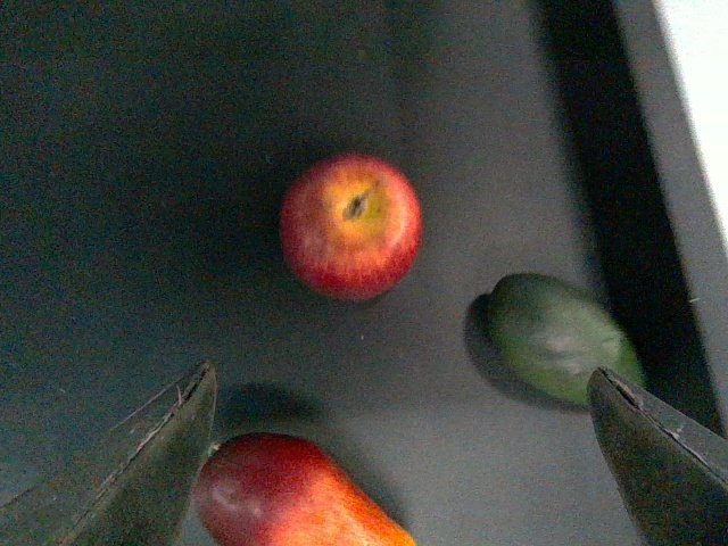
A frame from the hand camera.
will need to grip the apple at x=349, y=225, how wide is it
Roughly is fine.
Answer:
Approximately 7 centimeters.
please estimate depth for the red-orange pear-shaped fruit at x=291, y=495
Roughly is fine.
Answer:
Approximately 20 centimeters.
How far is the apple at x=349, y=225 from the red-orange pear-shaped fruit at x=291, y=495? Roughly is fine.
Answer:
Approximately 13 centimeters.
